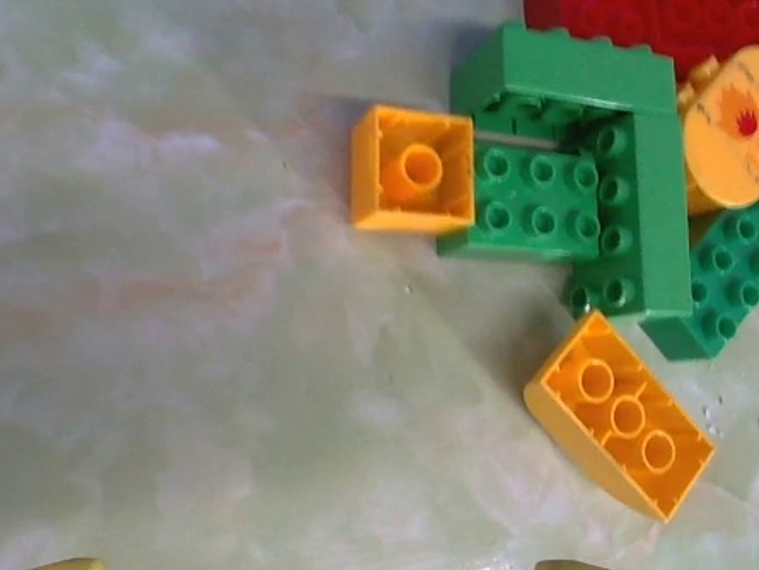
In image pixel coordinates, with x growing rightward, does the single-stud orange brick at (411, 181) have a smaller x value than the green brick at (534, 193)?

yes

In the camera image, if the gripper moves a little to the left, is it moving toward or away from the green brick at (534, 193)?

away from

